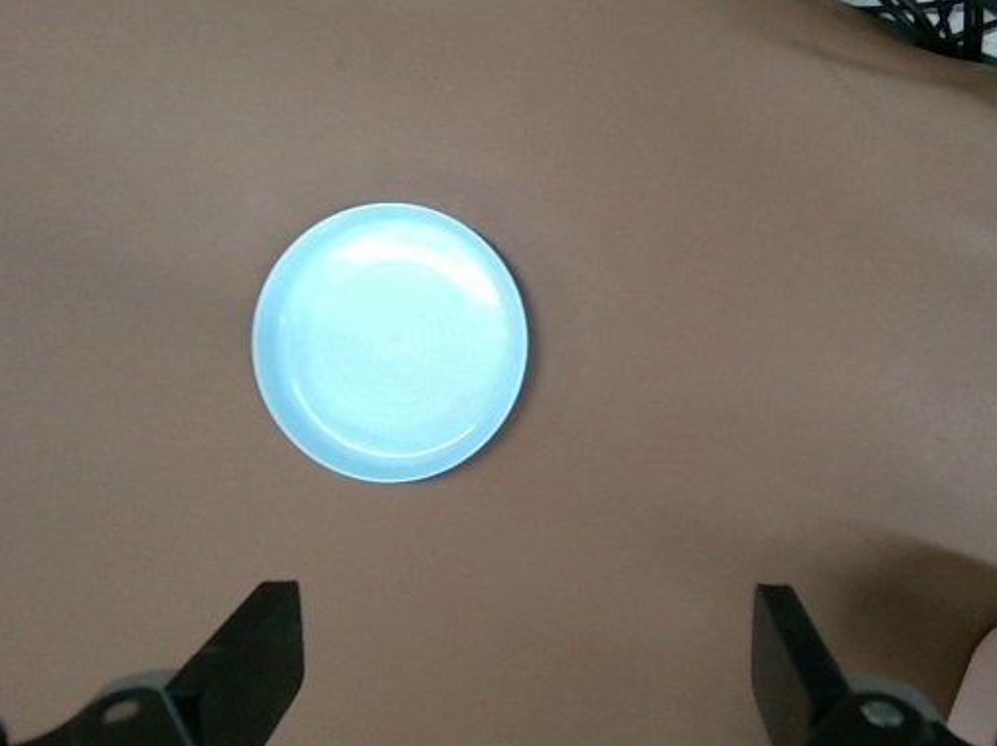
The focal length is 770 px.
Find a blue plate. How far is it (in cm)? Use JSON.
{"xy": [387, 344], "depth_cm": 51.9}
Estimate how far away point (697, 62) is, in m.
0.51
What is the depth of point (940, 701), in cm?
50.0
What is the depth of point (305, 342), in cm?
52.2
